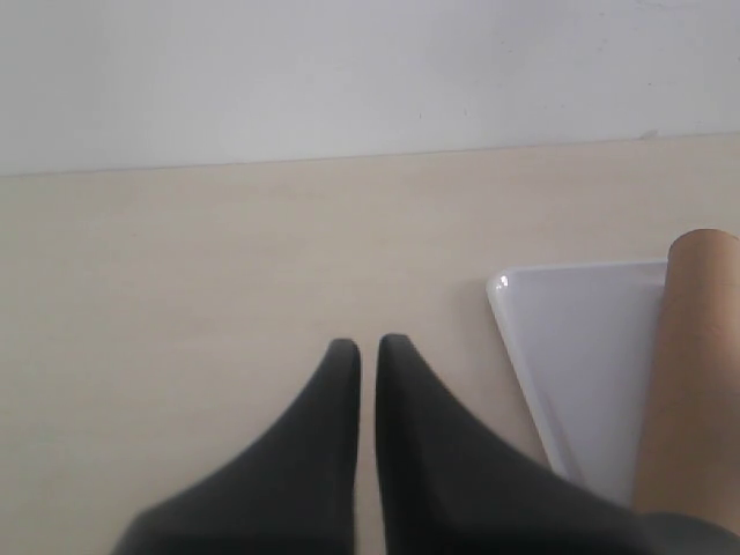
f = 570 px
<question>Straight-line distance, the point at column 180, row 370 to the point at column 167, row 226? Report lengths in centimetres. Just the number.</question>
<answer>20.9</answer>
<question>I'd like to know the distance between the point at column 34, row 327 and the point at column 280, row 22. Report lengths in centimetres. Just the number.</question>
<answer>36.6</answer>
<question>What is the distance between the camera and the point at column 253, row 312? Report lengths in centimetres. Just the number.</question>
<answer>43.1</answer>
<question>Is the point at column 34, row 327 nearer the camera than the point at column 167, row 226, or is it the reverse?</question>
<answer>point at column 34, row 327</answer>
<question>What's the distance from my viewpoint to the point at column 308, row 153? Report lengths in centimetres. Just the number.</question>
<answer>66.4</answer>
